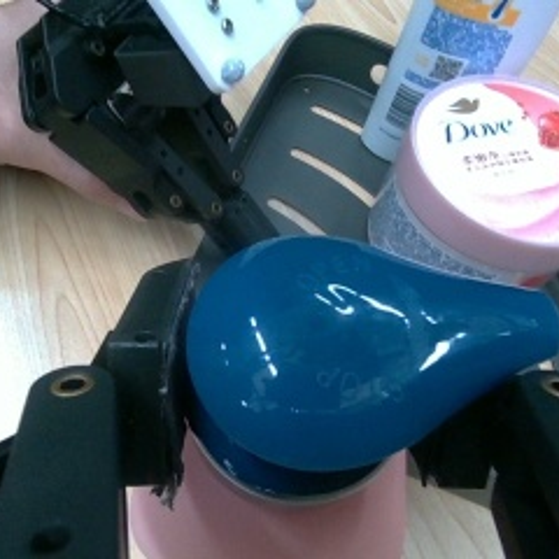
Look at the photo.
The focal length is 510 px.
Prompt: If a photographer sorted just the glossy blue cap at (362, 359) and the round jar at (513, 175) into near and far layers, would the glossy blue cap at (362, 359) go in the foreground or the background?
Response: The foreground

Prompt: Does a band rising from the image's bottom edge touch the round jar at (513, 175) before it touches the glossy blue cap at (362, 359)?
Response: No

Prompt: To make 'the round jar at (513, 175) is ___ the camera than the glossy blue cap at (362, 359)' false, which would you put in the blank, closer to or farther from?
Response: Closer to

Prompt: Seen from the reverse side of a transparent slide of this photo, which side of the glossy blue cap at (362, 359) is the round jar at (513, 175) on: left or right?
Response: Left

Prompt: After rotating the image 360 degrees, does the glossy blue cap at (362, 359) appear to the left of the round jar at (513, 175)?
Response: Yes

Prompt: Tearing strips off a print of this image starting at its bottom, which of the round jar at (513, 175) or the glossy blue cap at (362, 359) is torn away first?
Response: The glossy blue cap

